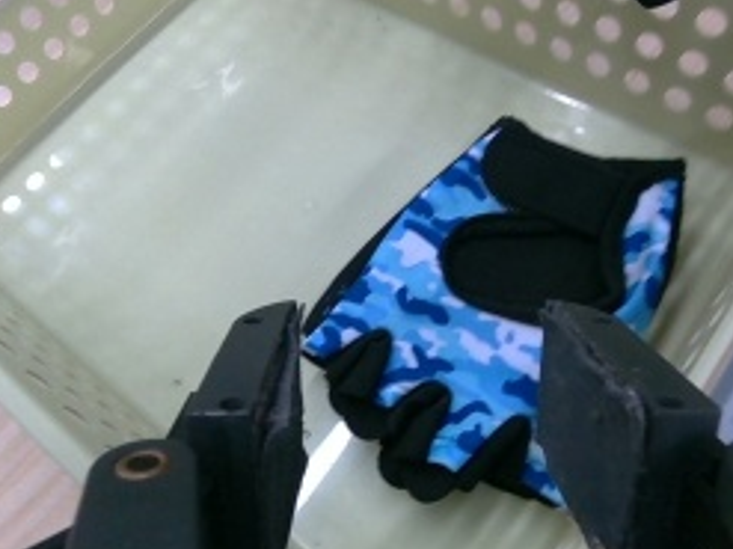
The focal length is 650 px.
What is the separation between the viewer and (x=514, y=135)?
21.2 centimetres

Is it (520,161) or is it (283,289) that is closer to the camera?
(520,161)

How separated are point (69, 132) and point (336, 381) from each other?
176 millimetres

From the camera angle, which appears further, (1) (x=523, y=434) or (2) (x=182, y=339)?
(2) (x=182, y=339)

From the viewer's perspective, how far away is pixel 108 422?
0.561ft

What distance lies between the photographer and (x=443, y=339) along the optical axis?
0.635 ft

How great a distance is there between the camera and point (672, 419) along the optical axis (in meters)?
0.069

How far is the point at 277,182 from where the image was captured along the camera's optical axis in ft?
0.838

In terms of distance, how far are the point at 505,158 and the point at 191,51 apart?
0.163 metres

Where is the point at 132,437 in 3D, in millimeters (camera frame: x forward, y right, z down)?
(175, -64, 45)

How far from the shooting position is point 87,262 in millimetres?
251

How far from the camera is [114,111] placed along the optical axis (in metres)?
0.285

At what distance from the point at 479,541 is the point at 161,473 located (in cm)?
14.1

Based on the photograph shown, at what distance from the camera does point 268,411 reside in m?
0.080

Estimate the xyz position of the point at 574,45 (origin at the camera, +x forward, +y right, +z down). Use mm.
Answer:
(234, 75, -82)

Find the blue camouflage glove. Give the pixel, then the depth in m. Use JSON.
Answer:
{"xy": [485, 319], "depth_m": 0.191}

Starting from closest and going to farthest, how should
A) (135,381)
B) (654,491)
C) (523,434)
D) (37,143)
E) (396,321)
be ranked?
(654,491) < (523,434) < (396,321) < (135,381) < (37,143)

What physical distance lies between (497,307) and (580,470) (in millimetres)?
106
